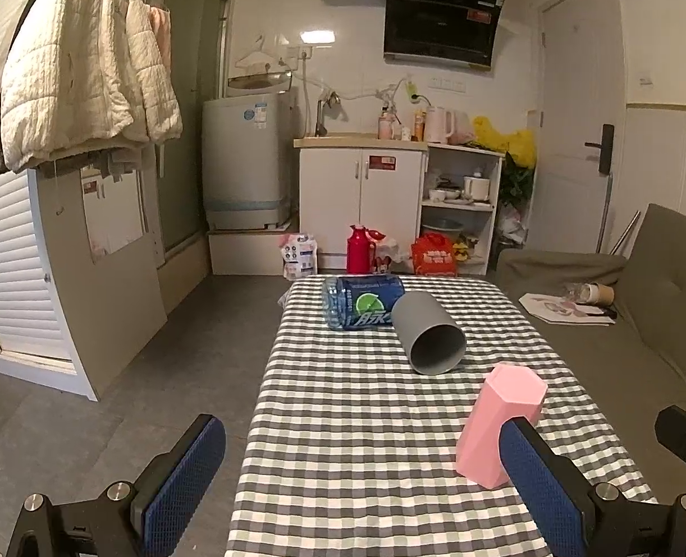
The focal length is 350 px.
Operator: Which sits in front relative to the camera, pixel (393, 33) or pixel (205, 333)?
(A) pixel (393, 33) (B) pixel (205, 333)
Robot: (B) pixel (205, 333)
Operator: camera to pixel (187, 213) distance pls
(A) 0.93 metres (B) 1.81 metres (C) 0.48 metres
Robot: (B) 1.81 metres
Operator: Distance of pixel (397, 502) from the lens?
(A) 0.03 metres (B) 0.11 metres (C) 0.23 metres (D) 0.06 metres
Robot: (C) 0.23 metres
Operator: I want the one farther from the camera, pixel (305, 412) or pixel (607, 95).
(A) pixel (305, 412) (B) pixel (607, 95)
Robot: (B) pixel (607, 95)
